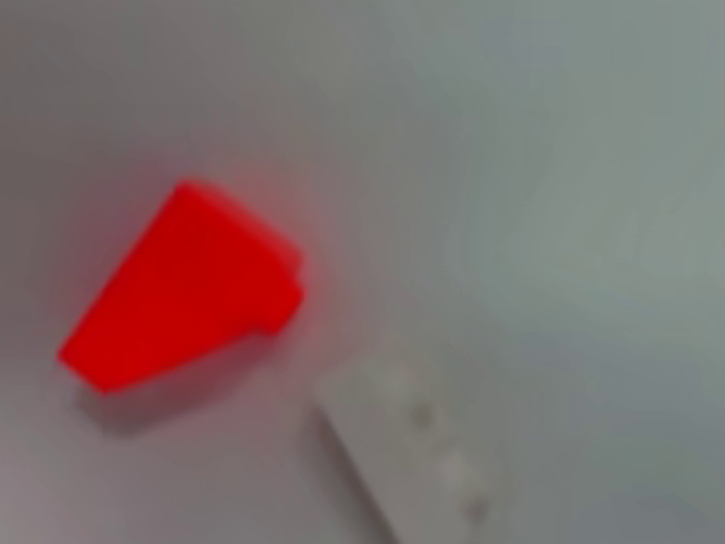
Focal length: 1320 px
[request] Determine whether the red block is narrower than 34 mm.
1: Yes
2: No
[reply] 1
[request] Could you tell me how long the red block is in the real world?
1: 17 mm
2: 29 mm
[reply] 2
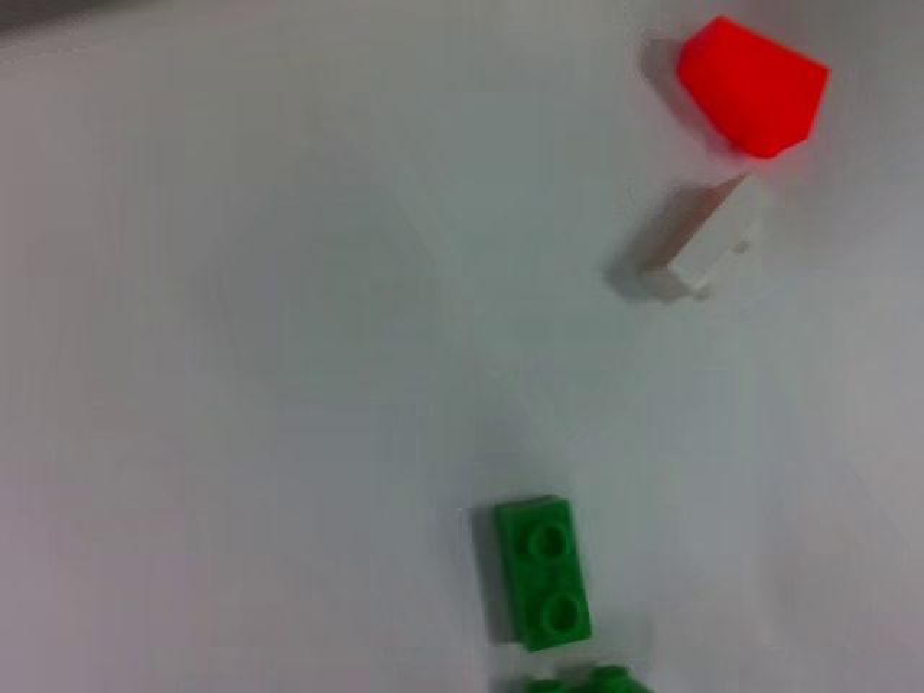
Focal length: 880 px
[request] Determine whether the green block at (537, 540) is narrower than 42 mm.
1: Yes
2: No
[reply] 1
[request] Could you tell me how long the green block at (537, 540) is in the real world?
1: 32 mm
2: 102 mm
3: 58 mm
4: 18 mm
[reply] 1
